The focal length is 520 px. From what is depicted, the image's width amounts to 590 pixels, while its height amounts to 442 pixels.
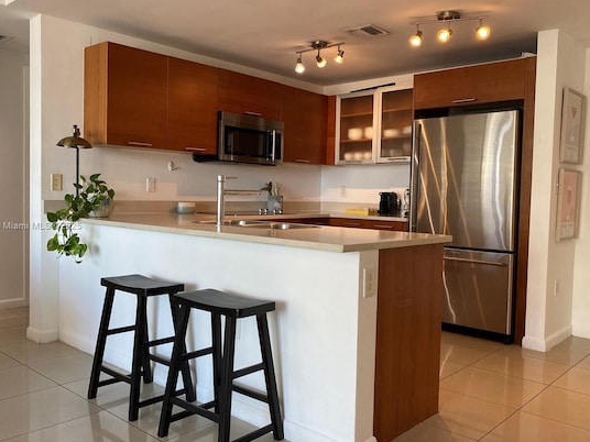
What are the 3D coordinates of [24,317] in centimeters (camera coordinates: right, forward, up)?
(-225, 434, -80)

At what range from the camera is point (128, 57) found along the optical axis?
3769 millimetres

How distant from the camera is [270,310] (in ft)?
7.17

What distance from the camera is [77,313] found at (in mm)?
3598

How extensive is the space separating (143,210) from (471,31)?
285 centimetres

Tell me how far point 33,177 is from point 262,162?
1.95 meters

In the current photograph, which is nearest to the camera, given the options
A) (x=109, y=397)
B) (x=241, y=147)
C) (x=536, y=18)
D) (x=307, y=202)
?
(x=109, y=397)

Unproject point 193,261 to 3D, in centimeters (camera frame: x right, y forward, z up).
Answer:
(-53, 275, -21)

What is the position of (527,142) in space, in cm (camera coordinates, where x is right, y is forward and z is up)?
(168, 381, 57)

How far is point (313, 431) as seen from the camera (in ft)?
7.16

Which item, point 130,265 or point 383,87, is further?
point 383,87

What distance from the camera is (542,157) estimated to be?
374cm

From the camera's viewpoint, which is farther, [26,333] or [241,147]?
[241,147]

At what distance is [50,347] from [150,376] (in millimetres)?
1062

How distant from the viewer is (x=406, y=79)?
5.08m

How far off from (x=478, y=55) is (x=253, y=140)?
2041 mm

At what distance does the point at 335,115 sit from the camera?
5.60 m

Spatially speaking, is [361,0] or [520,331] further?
[520,331]

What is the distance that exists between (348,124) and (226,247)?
332cm

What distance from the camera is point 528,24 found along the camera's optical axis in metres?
3.56

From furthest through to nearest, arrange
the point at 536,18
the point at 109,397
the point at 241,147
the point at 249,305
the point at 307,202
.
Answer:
the point at 307,202
the point at 241,147
the point at 536,18
the point at 109,397
the point at 249,305

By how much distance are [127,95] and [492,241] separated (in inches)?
114

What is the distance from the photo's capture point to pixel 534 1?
3.14 m
